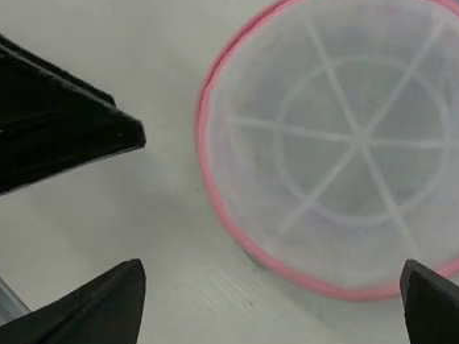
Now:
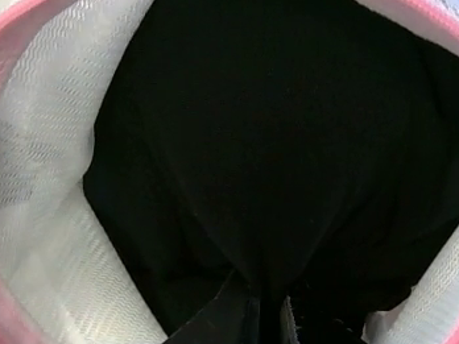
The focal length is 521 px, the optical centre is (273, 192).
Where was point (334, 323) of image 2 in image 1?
on the gripper
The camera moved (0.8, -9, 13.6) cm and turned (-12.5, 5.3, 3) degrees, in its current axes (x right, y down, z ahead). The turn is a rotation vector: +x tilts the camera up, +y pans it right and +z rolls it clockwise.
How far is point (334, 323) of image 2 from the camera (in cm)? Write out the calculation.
Match in image 1: it moves with the camera, so can't triangulate
Depth by eye ≈ 9.7 cm
